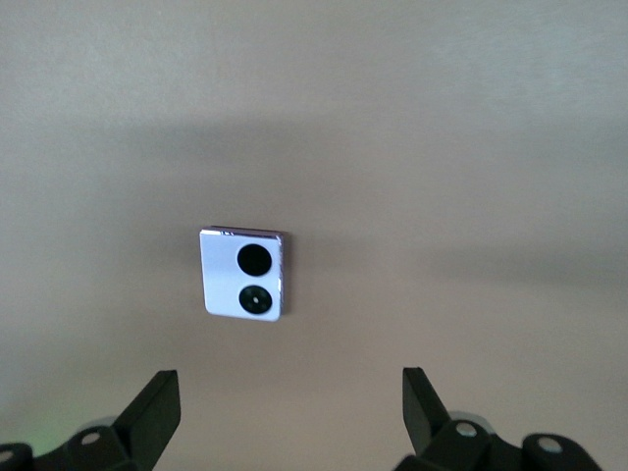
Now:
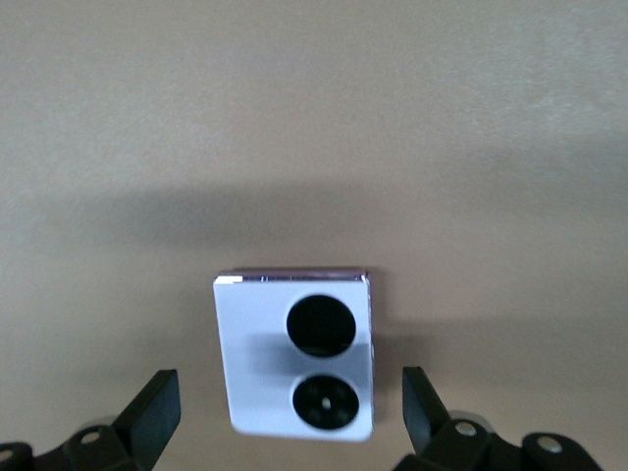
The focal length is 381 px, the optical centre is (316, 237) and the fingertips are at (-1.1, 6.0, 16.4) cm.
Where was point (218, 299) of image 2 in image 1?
[202, 242]
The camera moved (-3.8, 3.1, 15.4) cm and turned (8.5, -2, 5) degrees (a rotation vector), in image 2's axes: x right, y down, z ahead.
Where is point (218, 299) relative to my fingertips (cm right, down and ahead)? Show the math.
In image 1: (202, 242)
Lens distortion: small
Without the rotation = (202, 242) rotated by (-8.5, 2, -5) degrees = (218, 308)
Shift in y = 308 − 299 = 9 px, too small to triangulate
Depth by eye ≈ 17.6 cm
Right of the camera = (x − centre x) × depth / focal length = (218 − 316) × 17.6 / 381 = -4.5 cm
Down from the camera = (y − centre y) × depth / focal length = (299 − 237) × 17.6 / 381 = 2.9 cm
Offset = (right, down, depth) − fingertips = (-4.5, 2.9, 17.6) − (-1.1, 6.0, 16.4) = (-3.4, -3.1, 1.2) cm
Between the fingers? no
